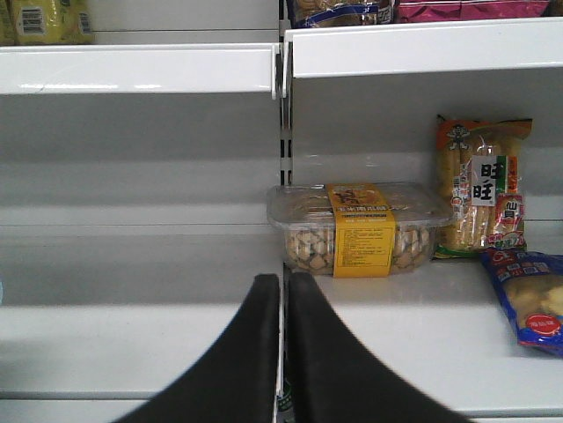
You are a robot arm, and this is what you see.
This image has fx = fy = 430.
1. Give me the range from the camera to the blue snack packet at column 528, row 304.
The blue snack packet at column 528, row 304 sits about 46.3 cm away.
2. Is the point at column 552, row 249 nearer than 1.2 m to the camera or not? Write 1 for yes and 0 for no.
1
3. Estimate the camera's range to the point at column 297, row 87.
Somewhere near 63.3 cm.
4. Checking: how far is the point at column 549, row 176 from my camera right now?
It's roughly 66.8 cm from the lens.
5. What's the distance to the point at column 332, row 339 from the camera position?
The point at column 332, row 339 sits about 8.3 cm away.
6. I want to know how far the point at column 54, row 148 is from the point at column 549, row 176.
Approximately 76.3 cm.
